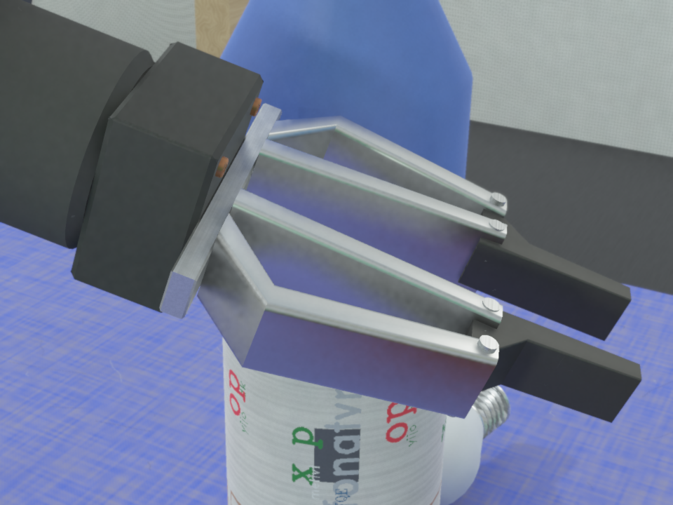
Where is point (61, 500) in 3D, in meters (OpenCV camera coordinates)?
(-0.134, 0.121, 0.502)

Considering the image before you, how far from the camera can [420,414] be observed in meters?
0.373

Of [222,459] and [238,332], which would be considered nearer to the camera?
[238,332]

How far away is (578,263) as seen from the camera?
7.454 feet

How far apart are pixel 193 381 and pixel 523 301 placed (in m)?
0.353

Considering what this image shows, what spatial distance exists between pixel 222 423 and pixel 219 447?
22 millimetres

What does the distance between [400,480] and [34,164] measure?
201 millimetres

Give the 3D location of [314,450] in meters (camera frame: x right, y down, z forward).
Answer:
(-0.008, 0.071, 0.366)

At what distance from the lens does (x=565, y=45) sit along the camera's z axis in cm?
295.3

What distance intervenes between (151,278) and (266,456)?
14.5cm

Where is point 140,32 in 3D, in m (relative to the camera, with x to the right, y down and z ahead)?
(-0.708, -0.795, 3.714)

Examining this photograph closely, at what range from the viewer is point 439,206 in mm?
273

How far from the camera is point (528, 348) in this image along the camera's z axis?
0.802ft

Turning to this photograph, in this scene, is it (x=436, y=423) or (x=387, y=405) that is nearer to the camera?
(x=387, y=405)

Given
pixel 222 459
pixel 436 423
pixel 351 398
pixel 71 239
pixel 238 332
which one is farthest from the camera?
pixel 222 459

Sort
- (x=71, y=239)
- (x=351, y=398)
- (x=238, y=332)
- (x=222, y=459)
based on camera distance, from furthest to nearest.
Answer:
(x=222, y=459) → (x=351, y=398) → (x=71, y=239) → (x=238, y=332)

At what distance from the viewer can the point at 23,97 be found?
233 mm

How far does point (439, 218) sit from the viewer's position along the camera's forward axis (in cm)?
27.1

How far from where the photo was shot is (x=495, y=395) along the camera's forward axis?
1.727 feet

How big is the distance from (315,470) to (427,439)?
45 millimetres

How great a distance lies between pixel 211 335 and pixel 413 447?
293 mm

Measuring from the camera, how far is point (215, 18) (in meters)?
2.998

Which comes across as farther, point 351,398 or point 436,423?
point 436,423
